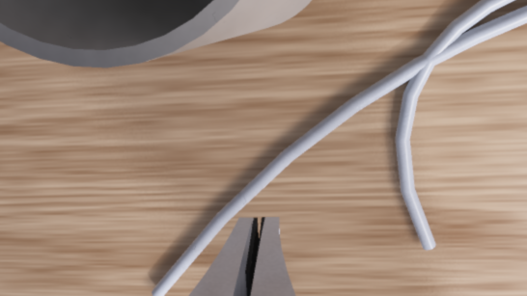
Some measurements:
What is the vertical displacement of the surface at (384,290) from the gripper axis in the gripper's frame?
Moving 7.8 cm down aligns it.
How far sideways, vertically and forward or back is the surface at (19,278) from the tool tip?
Head 13.3 cm left, 8.7 cm down and 8.7 cm forward.
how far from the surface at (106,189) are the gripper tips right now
Something like 12.3 cm.
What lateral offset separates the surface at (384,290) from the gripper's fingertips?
Estimate: 5.0 cm right.
